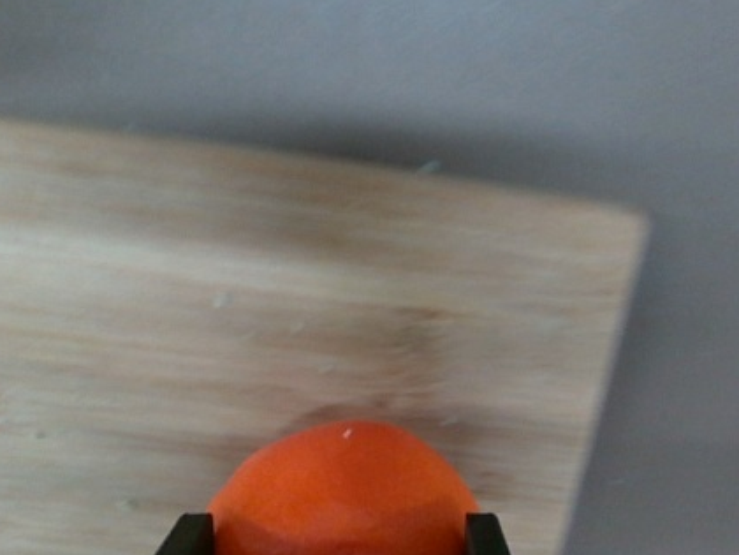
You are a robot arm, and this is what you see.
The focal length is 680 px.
Prompt: i need the depth for the orange located at 336,554
Response: About 5.7 in.

Prompt: Range to point 664,136?
Response: It's roughly 7.6 in from the lens.

Prompt: Which is nearer to us in this shot, point 328,205 or point 644,418?
Response: Point 328,205 is closer to the camera.

Prompt: Tell me if point 175,235 is beyond 10 in from the camera. Reply YES or NO.
Response: NO.

Prompt: depth from camera for point 453,275
Response: Roughly 7.5 in from the viewpoint.

Prompt: How far is point 359,217 from me, looking through this camera?
Response: About 7.4 in from the camera.

Prompt: Estimate the camera's range to point 541,272.
Response: Depth: 7.5 in.

Prompt: If you stretched a string from the orange located at 336,554 straight to point 328,205, how long would it be?
Response: About 3.5 in, straight-line.

